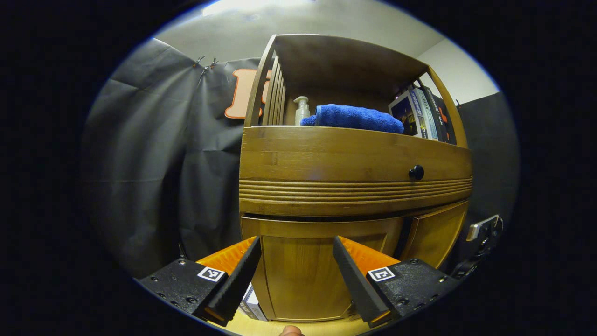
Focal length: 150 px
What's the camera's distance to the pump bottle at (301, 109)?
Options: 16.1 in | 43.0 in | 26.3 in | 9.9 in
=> 16.1 in
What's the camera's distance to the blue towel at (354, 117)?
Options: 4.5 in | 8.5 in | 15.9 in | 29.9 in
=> 8.5 in
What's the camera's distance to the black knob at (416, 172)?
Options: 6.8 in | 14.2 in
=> 6.8 in
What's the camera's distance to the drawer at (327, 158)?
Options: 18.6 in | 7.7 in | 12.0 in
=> 7.7 in
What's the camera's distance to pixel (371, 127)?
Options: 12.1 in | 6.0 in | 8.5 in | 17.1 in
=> 8.5 in
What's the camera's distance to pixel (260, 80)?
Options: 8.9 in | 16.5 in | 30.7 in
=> 8.9 in
